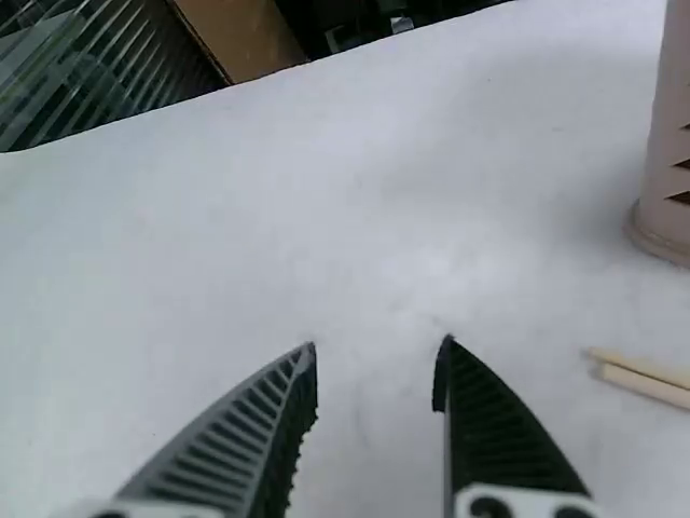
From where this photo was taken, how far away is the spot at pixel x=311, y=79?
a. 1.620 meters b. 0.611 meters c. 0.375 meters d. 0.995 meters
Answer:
c.
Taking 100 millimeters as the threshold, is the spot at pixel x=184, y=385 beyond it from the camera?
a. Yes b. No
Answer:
a.
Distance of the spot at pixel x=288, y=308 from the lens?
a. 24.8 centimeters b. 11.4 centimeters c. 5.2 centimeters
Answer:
a.
